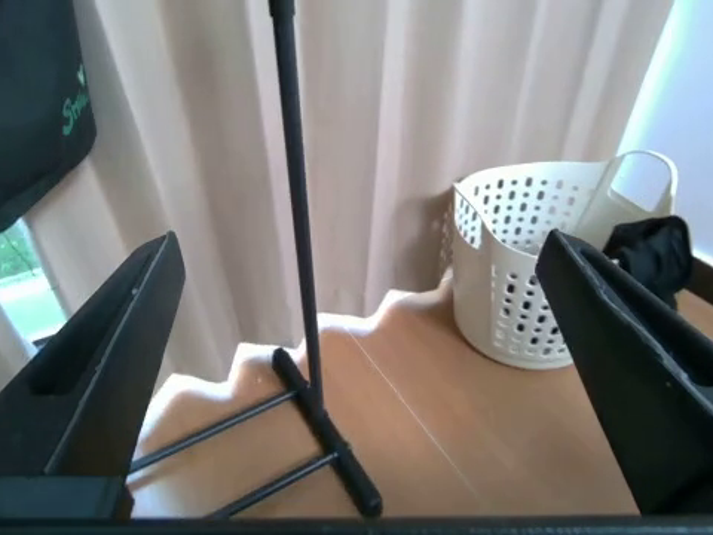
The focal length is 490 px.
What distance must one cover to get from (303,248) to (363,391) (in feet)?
1.51

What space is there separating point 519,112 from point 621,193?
0.30 m

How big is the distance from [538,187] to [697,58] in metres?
0.42

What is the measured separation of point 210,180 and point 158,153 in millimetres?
136

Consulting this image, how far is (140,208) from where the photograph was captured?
2.370 feet

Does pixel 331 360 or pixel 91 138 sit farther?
pixel 331 360

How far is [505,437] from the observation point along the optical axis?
3.096 ft

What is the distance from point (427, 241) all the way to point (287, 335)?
0.38 meters

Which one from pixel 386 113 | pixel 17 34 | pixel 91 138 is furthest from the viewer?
pixel 386 113

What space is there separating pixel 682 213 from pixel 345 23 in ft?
3.18

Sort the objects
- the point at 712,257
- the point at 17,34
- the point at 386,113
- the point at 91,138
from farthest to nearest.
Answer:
the point at 712,257 → the point at 386,113 → the point at 91,138 → the point at 17,34

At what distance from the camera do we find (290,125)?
0.56 meters

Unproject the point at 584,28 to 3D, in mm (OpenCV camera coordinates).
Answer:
(456, -480, 1001)

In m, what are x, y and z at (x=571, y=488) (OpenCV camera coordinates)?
(0.372, 0.385, 0.868)

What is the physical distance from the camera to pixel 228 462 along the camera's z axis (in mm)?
894

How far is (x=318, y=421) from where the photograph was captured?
0.93 meters

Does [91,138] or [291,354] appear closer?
[91,138]

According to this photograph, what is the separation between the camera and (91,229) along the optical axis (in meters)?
0.71

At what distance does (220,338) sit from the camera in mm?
960

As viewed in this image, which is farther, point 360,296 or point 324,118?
point 360,296

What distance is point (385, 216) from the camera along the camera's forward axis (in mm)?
1024

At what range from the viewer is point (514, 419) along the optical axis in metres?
0.98

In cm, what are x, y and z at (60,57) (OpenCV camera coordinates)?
(-32.2, -22.9, 50.8)
